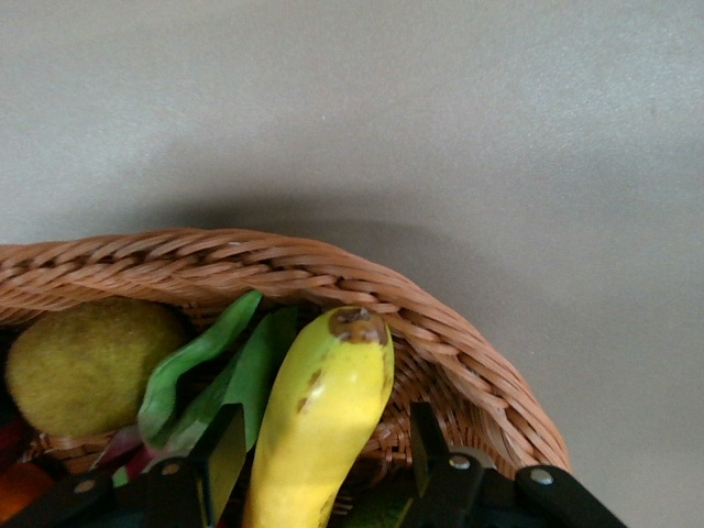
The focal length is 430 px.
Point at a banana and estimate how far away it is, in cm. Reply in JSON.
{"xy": [328, 398], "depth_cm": 12.0}
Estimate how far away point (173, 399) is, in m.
0.176
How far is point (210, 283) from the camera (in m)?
0.151
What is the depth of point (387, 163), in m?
0.190
